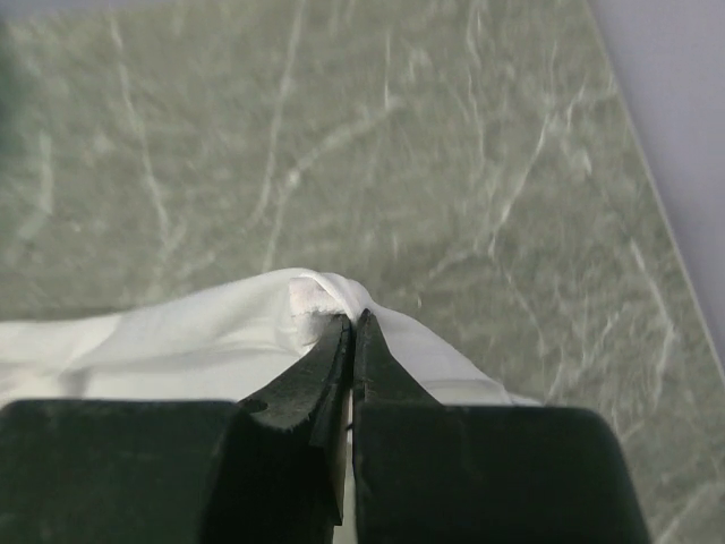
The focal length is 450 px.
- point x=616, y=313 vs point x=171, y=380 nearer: point x=171, y=380
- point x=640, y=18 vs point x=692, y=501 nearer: point x=692, y=501
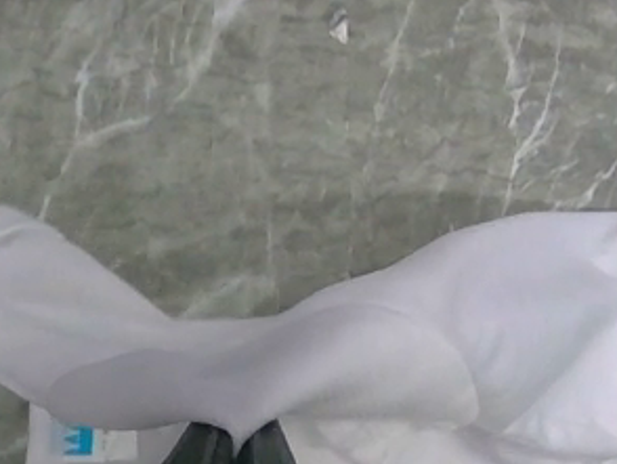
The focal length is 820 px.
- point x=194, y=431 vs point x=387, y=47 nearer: point x=194, y=431
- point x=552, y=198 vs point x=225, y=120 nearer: point x=225, y=120
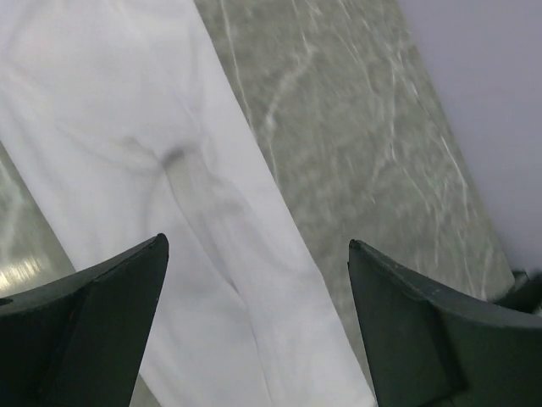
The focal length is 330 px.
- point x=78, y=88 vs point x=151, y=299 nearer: point x=151, y=299
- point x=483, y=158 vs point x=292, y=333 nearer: point x=292, y=333
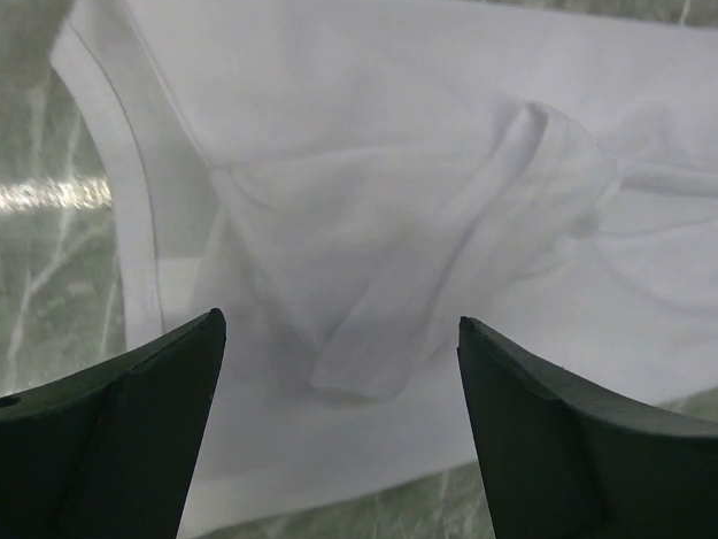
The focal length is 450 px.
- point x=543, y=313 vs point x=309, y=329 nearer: point x=309, y=329
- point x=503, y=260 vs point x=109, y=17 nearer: point x=109, y=17
